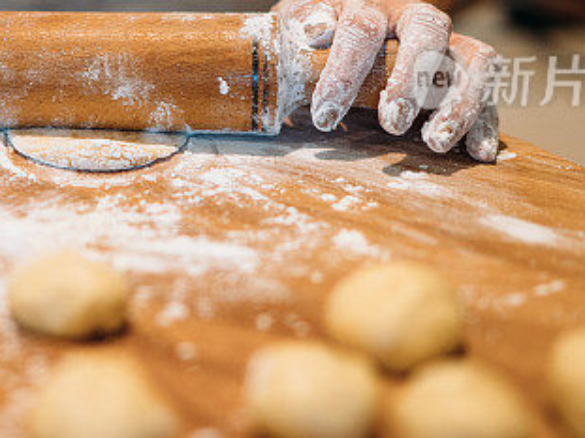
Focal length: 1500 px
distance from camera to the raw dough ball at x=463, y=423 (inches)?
The depth is 17.6 inches.
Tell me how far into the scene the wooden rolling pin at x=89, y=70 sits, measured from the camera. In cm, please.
I'd say 65.0 centimetres.
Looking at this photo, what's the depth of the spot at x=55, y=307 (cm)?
50.7 centimetres.
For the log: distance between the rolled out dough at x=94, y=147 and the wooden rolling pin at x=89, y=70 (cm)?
Roughly 3.4 centimetres in a straight line.
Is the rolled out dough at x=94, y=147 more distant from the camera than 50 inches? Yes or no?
no
